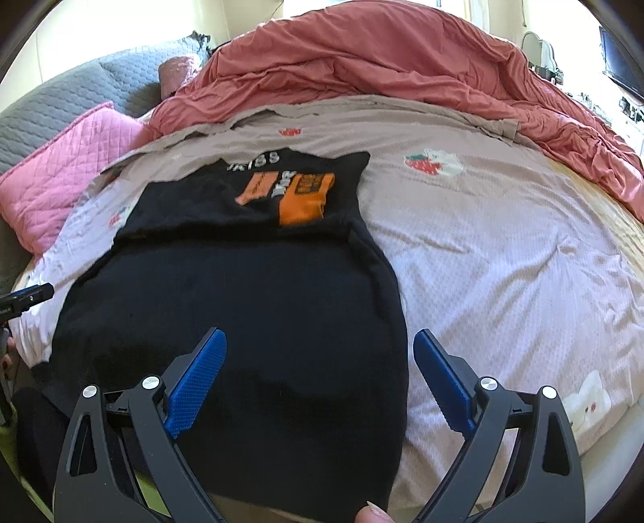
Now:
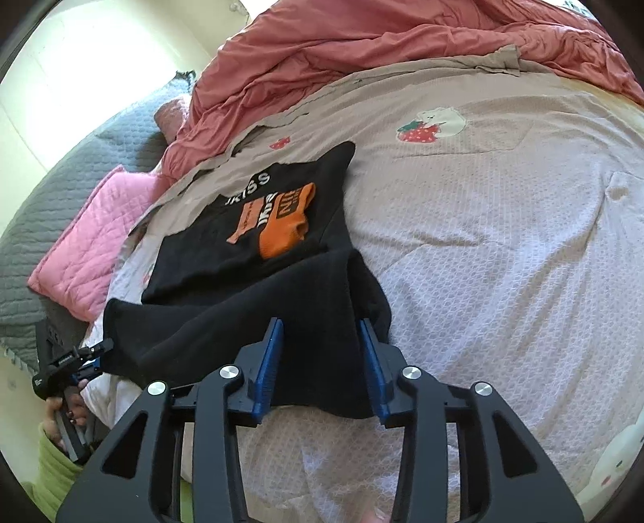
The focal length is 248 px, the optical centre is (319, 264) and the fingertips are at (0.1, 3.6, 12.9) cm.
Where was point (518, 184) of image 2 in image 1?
[495, 224]
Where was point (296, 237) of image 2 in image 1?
[319, 213]
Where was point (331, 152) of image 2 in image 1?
[350, 155]
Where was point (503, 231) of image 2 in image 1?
[483, 250]
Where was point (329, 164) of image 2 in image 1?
[348, 164]
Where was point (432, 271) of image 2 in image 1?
[433, 263]
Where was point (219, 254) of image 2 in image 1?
[225, 209]
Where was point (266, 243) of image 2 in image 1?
[285, 211]
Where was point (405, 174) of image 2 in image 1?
[411, 192]
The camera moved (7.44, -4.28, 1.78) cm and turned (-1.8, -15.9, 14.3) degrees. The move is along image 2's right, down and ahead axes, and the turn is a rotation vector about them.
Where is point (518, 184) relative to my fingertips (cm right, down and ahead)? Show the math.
Match in image 1: (495, 224)
Lens distortion: large, but it has little effect on this depth
With the camera's turn undone = (495, 224) rotated by (1.8, 15.9, -14.3) degrees = (606, 138)
Shift in x = 606 - 518 = 88 px
Pixels from centre = 606 - 319 = 287 px
Depth = (focal length × move right - pixels from centre × move ahead) / shift = (248 × 7.44 - 287 × 1.78) / 88 = (1845.12 - 510.86) / 88 = 1334.26 / 88 = 15.2 cm
Right of the camera ≈ 16.9 cm
Down from the camera ≈ -6.9 cm
From the fingertips = (right, down, depth) - fingertips = (16.9, -6.9, 15.2) - (0.1, 3.6, 12.9) = (16.8, -10.5, 2.3) cm
Between the fingers? no
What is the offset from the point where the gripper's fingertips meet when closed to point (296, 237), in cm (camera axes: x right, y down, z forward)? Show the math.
Match in image 1: (319, 213)
Lens distortion: small
With the camera's turn undone = (319, 213) rotated by (1.8, 15.9, -14.3) degrees = (375, 196)
Shift in x = 375 - 296 = 79 px
Pixels from centre = 375 - 319 = 56 px
Depth = (focal length × move right - pixels from centre × move ahead) / shift = (248 × 7.44 - 56 × 1.78) / 79 = (1845.12 - 99.68) / 79 = 1745.44 / 79 = 22.1 cm
Right of the camera = (x - centre x) × depth / focal length = (296 - 319) × 22.1 / 248 = -2.0 cm
Down from the camera = (y - centre y) × depth / focal length = (237 - 264) × 22.1 / 248 = -2.4 cm
From the fingertips = (right, down, depth) - fingertips = (-2.0, -2.4, 22.1) - (0.1, 3.6, 12.9) = (-2.1, -6.0, 9.2) cm
Between the fingers? no
